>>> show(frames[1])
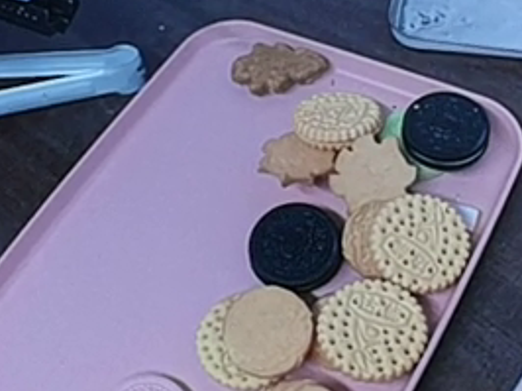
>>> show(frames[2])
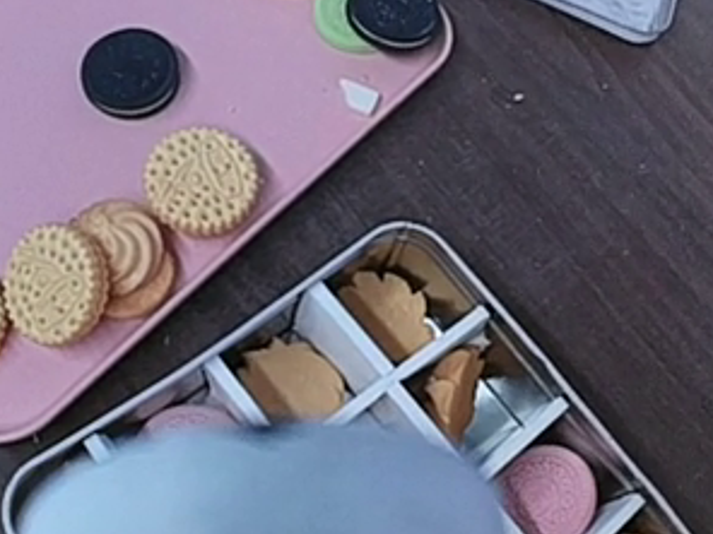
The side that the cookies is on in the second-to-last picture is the right.
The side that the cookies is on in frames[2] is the left.
